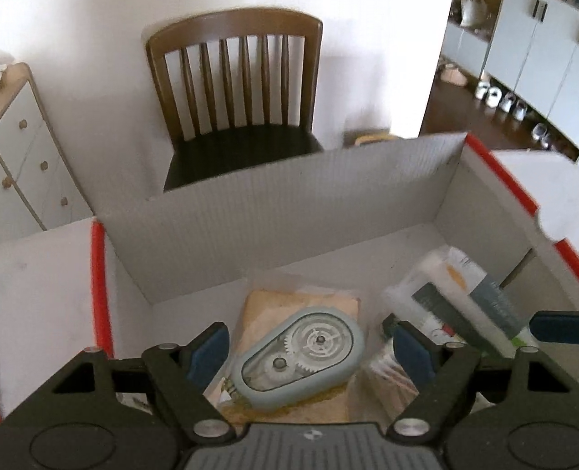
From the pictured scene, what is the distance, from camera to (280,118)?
0.99 metres

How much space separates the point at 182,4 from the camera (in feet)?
2.26

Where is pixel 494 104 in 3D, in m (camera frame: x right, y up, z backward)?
(1.465, 0.966, -2.026)

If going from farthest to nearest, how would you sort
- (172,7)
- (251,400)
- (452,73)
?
1. (452,73)
2. (172,7)
3. (251,400)

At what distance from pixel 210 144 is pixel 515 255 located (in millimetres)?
867

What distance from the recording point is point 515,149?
175.3cm

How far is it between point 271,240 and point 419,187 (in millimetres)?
128

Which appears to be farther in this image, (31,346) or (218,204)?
(31,346)

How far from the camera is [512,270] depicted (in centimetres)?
22.1

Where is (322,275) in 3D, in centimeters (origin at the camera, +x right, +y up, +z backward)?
(2.7, -3.3, -27.9)

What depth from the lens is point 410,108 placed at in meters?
1.19

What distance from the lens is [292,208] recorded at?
9.23 inches

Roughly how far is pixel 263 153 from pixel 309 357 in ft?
2.58

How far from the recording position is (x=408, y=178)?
0.25 metres

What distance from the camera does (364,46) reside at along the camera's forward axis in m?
0.94

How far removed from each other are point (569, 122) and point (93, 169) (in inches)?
96.02

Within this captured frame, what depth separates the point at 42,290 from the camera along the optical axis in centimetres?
26.9

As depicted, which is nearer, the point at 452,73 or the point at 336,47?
the point at 336,47

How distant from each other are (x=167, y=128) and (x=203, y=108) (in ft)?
0.38

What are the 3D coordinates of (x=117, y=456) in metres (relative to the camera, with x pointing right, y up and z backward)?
(-0.033, -0.040, -0.048)

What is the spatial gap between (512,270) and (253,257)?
0.20 meters

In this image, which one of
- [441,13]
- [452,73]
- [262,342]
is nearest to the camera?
[262,342]

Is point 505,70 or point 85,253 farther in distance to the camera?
point 505,70
